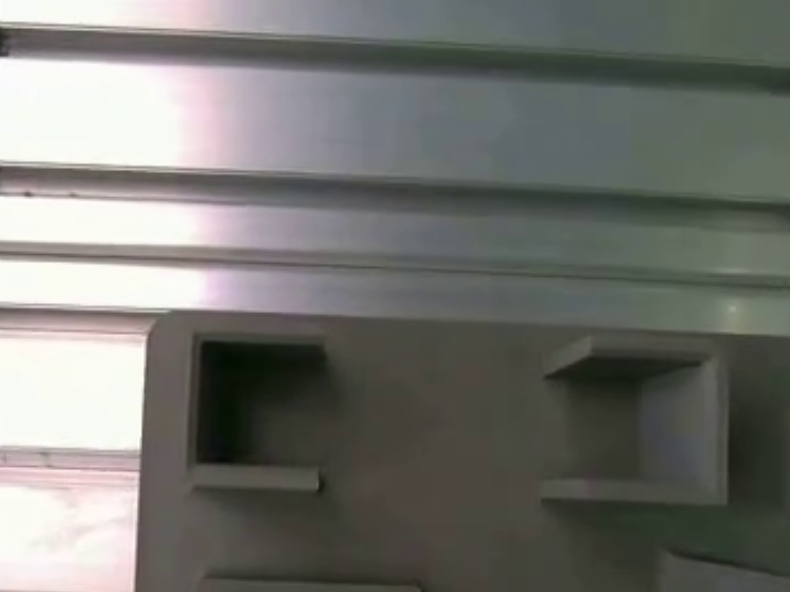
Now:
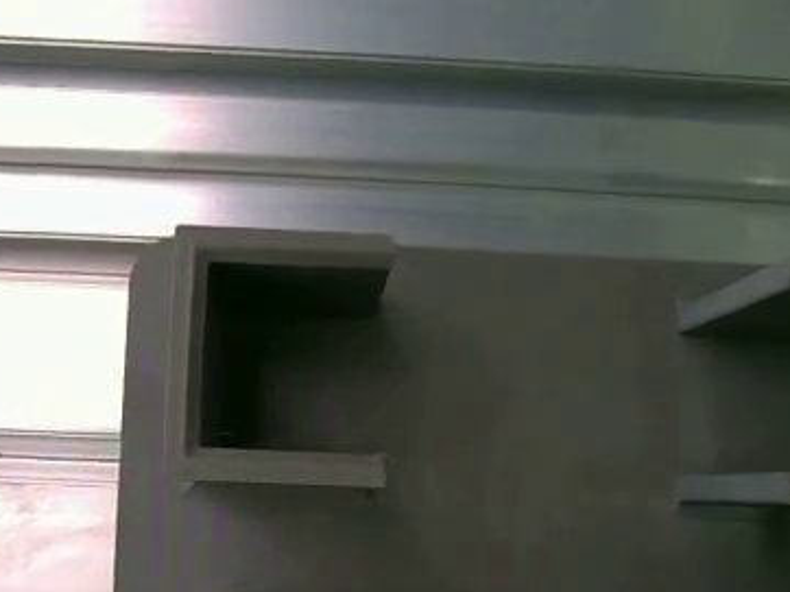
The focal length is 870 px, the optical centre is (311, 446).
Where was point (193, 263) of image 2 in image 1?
[191, 342]
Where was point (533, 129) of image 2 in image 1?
[439, 227]
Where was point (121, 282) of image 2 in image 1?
[138, 341]
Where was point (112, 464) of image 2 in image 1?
[133, 473]
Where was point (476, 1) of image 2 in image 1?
[397, 133]
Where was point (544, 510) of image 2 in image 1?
[443, 505]
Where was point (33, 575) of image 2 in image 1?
[77, 554]
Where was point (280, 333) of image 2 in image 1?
[253, 379]
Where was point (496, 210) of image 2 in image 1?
[411, 287]
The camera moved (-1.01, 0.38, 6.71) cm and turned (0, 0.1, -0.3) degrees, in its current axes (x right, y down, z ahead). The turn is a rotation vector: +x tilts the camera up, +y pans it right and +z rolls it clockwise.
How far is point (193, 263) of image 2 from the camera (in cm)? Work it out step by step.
In image 1: (191, 342)
Lens distortion: small
Corrected for the turn = (191, 342) rotated by (0, -0.1, 0.3) degrees = (190, 341)
Disparity in y = 341 - 263 = 78 px
Pixels from centre = 341 - 446 = -105 px
Depth = (focal length × move down - pixels from centre × move ahead) / disparity = (870 × 0.38 - (-105) × 6.71) / 78 = (330.6 - (-704.55)) / 78 = 1035.15 / 78 = 13.3 cm
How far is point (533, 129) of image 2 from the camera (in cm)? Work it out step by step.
In image 1: (439, 227)
Lens distortion: small
Corrected for the turn = (439, 227) rotated by (0, -0.1, 0.3) degrees = (439, 228)
Disparity in y = 228 - 129 = 99 px
Pixels from centre = 228 - 446 = -218 px
Depth = (focal length × move down - pixels from centre × move ahead) / disparity = (870 × 0.38 - (-218) × 6.71) / 99 = (330.6 - (-1462.78)) / 99 = 1793.38 / 99 = 18.1 cm
